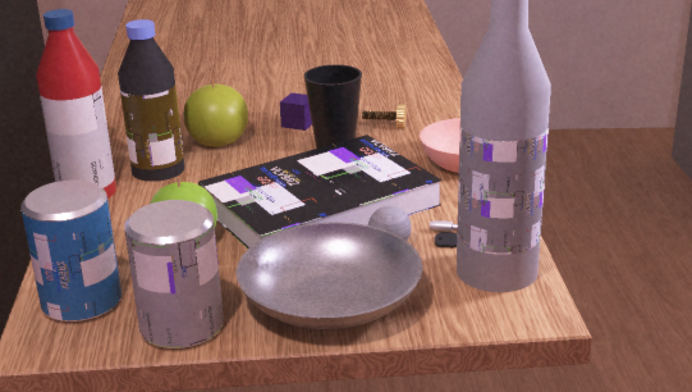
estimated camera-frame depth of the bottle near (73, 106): 108.4 cm
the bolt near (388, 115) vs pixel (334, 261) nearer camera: pixel (334, 261)
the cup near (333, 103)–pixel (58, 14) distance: 32.0 cm
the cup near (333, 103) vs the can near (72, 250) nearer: the can
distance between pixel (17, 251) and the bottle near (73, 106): 80.3 cm
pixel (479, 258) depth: 94.4 cm
